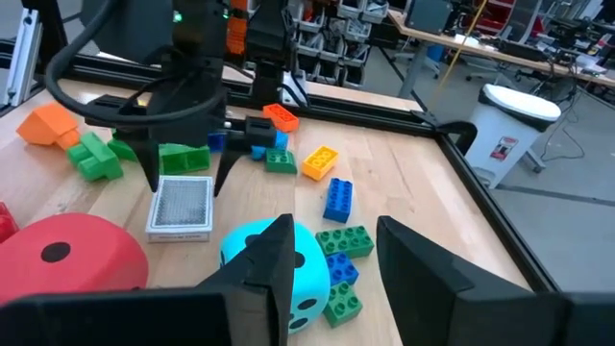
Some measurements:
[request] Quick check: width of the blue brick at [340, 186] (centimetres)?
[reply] I'd put it at 3.3 cm.
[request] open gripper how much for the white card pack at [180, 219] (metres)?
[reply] My estimate is 0.066 m.
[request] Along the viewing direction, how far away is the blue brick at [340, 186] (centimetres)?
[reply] The camera is 43.3 cm from the blue brick at [340, 186].
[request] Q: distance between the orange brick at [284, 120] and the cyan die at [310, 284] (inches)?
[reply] My estimate is 14.1 in.
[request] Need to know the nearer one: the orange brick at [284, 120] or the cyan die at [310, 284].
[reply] the cyan die
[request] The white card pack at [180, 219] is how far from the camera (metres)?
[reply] Looks like 0.339 m.
